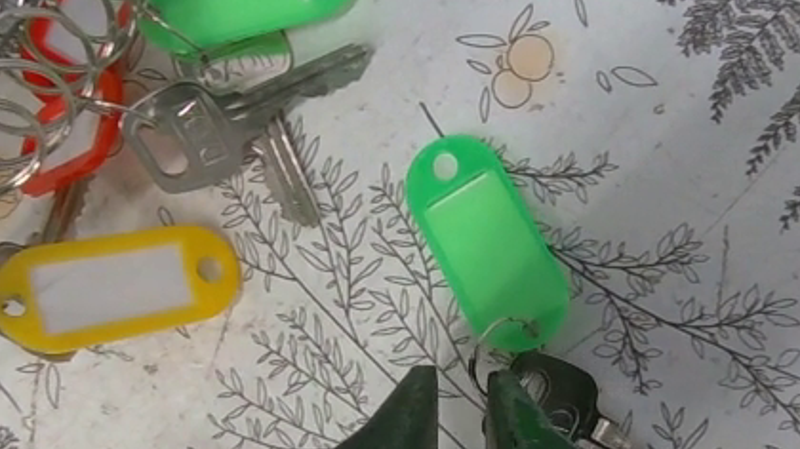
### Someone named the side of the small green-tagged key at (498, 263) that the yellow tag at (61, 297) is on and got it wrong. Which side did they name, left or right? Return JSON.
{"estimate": "right"}

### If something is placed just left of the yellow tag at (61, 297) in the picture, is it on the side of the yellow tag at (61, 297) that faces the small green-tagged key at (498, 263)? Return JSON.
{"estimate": "no"}

